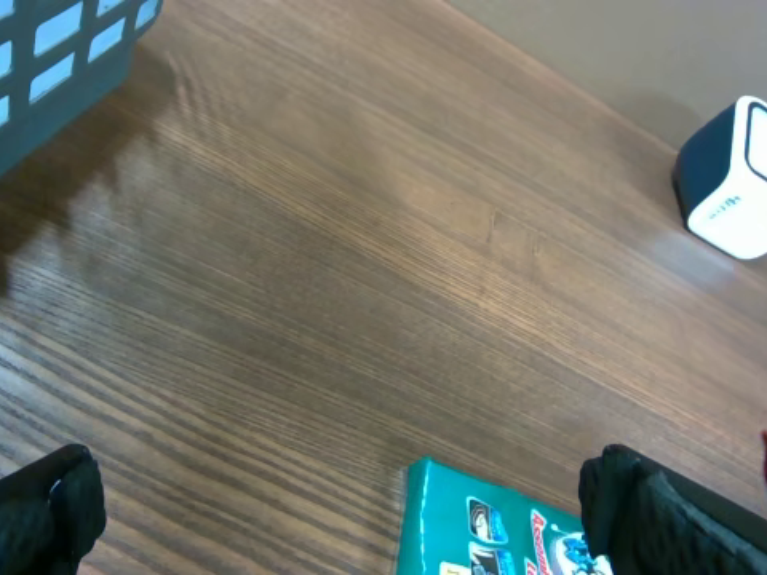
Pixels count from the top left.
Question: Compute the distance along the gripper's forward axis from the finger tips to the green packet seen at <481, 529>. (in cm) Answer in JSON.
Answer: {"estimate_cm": 7.2}

